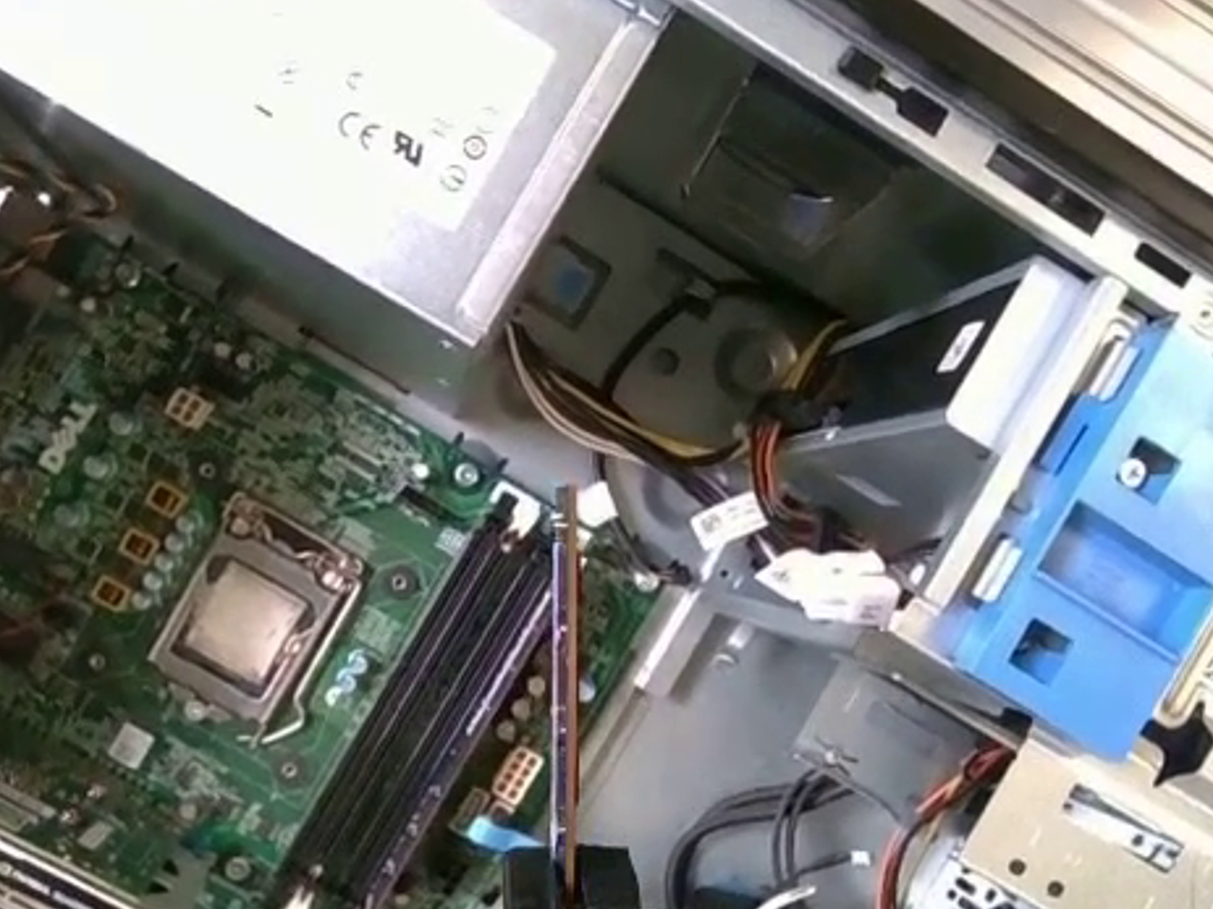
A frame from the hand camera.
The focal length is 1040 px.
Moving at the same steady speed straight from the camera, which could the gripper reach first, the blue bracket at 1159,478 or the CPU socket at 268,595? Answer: The blue bracket.
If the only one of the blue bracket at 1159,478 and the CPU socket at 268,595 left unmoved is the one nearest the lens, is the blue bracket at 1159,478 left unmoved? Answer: Yes.
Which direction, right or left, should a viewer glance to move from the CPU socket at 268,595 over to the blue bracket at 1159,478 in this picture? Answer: Right.
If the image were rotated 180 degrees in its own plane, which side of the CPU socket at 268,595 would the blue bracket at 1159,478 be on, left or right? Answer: Left.
